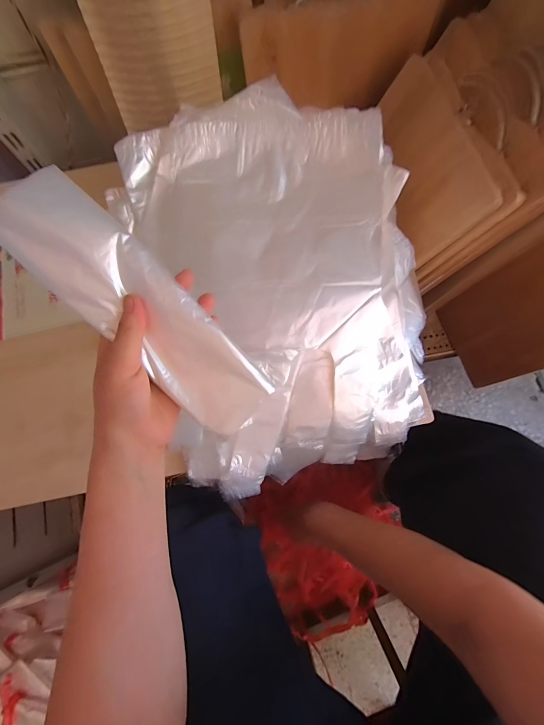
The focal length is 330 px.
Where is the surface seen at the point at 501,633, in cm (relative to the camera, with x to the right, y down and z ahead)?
(17.9, 21.1, 25.5)

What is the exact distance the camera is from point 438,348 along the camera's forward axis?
0.668m

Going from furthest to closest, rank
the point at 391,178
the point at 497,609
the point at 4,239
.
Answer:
the point at 391,178, the point at 497,609, the point at 4,239

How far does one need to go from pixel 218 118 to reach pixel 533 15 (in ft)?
1.299

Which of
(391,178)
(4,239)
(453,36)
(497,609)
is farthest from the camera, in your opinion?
(453,36)

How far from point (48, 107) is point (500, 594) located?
3.070ft

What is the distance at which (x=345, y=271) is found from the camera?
368mm

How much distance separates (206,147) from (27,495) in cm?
56.0

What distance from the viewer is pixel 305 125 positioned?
37.4cm

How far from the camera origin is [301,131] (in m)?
0.376

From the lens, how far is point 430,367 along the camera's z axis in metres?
0.839

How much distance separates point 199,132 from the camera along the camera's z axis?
378 millimetres

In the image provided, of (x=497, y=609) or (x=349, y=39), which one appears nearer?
(x=497, y=609)

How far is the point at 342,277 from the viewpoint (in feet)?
1.200

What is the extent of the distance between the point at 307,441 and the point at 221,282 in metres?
0.202

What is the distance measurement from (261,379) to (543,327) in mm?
634

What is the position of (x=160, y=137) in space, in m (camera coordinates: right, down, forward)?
(-0.136, -0.274, 0.398)

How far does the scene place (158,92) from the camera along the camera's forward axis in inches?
18.28

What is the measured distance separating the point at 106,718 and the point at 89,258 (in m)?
0.315

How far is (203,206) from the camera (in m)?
0.374

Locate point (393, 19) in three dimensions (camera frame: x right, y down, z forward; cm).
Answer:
(16.0, -45.3, 43.2)

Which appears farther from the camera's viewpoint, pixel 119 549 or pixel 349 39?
pixel 349 39

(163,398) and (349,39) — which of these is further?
(349,39)
